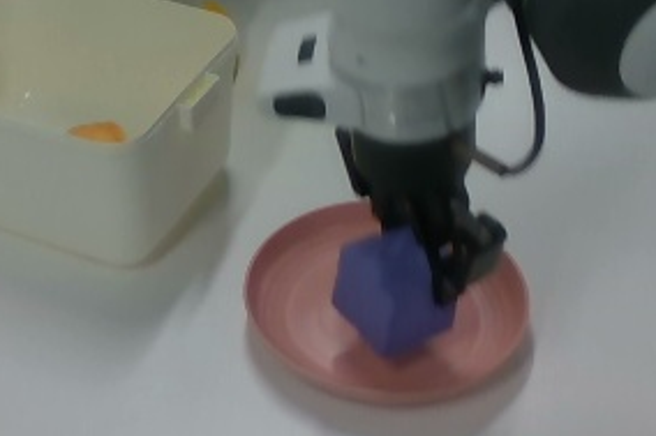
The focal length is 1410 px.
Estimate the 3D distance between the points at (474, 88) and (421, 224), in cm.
12.1
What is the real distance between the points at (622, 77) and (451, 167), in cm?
16.6
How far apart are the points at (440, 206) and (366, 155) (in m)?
0.057
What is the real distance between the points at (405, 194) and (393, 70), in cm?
11.0
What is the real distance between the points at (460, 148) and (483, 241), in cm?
6.1
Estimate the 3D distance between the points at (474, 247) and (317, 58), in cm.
15.0
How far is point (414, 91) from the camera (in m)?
0.758
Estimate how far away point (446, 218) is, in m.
0.843
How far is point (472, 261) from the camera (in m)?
0.833
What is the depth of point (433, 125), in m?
0.779
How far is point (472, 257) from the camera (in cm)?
83.3
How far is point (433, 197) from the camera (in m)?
0.832
